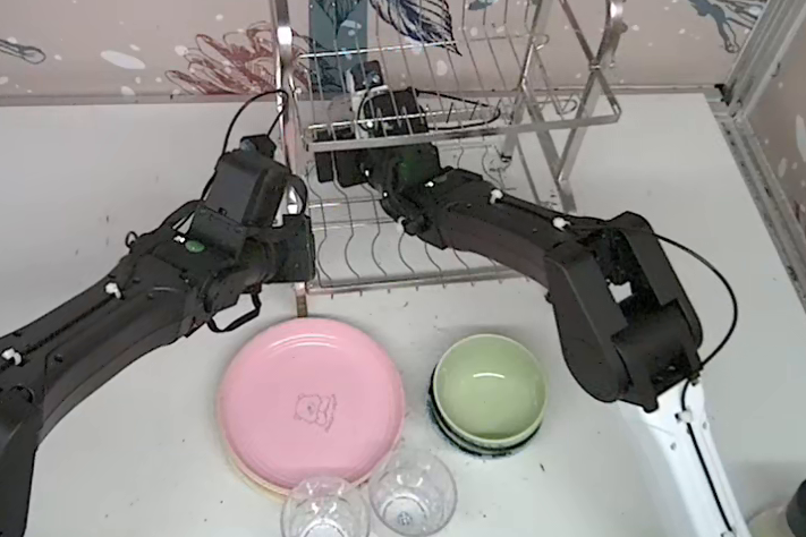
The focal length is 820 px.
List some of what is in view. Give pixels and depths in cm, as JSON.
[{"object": "pink plate", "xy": [306, 398], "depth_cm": 90.8}, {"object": "green leaf patterned bowl", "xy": [483, 423], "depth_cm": 87.6}]
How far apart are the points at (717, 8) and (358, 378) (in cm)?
74.7
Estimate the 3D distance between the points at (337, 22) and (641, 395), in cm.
72.1
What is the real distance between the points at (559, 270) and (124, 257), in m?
0.331
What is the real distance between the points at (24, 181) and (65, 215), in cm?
10.2
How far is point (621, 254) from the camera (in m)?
0.677
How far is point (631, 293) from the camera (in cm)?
67.6
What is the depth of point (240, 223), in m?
0.691
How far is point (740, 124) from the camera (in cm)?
127.7
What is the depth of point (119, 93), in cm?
127.3
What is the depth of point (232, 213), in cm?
69.2
